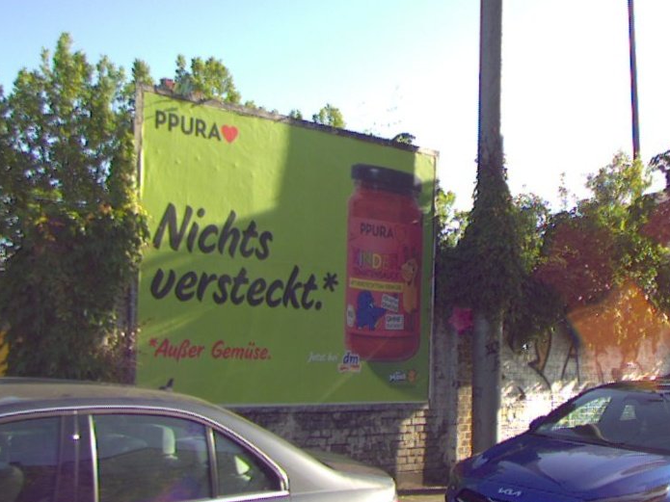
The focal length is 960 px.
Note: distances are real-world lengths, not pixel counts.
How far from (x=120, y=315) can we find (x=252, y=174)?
71.0 inches

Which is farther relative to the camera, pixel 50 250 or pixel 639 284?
pixel 639 284

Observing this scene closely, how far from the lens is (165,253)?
8.25 metres

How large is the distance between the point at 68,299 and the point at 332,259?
2.88m

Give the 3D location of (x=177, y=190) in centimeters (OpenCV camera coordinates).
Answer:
(-136, -50, 836)

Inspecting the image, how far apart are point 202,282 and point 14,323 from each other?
5.45ft

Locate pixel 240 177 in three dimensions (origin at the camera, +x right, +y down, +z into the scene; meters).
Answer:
(-0.86, -0.63, 8.81)

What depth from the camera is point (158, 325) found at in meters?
8.17

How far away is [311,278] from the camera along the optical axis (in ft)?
30.3

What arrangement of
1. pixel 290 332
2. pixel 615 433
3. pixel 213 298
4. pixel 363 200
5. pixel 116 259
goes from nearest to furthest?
pixel 615 433 → pixel 116 259 → pixel 213 298 → pixel 290 332 → pixel 363 200

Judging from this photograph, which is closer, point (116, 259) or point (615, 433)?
point (615, 433)

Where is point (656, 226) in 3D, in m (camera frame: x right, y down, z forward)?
(3.90, -0.27, 11.79)

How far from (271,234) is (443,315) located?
8.12 feet

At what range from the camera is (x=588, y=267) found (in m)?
12.0

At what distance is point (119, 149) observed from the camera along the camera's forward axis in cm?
800

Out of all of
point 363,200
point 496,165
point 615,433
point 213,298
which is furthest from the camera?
point 496,165

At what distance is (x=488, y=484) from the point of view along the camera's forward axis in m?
6.38

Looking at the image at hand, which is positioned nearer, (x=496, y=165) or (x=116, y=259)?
(x=116, y=259)

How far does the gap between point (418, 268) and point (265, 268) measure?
199 cm

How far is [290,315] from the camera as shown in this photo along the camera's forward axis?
908 cm

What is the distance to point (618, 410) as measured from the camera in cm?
823

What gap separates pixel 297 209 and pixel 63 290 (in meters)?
2.57

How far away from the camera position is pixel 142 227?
788cm
